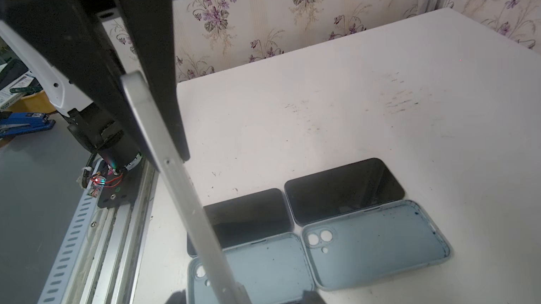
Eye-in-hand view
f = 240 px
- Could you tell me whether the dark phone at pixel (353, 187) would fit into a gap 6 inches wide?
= Yes
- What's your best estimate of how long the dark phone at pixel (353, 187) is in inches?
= 6
